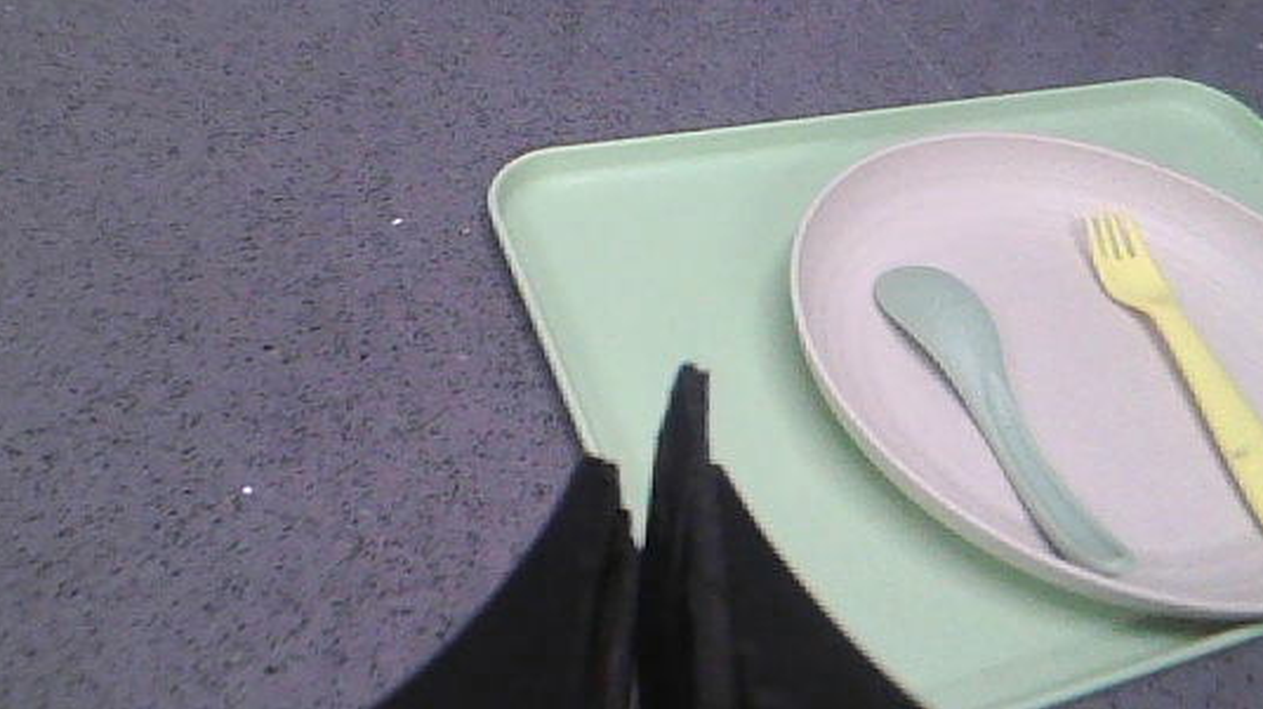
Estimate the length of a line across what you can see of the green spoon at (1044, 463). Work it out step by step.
Actual size ≈ 13.3 cm
Opposite edges: (904, 267), (1122, 572)
Size in the image = √((1122 - 904)² + (572 - 267)²) = 375 px
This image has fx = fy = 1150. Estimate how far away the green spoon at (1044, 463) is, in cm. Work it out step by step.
Distance = focal length · actual size / size in the image = 1150 · 13.3 / 375 = 40.8 cm
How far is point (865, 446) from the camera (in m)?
0.36
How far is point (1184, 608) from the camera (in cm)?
32.7
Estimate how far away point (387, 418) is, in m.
0.38
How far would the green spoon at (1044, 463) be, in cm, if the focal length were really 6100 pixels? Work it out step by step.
Distance = focal length · actual size / size in the image = 6100 · 13.3 / 375 = 216.3 cm
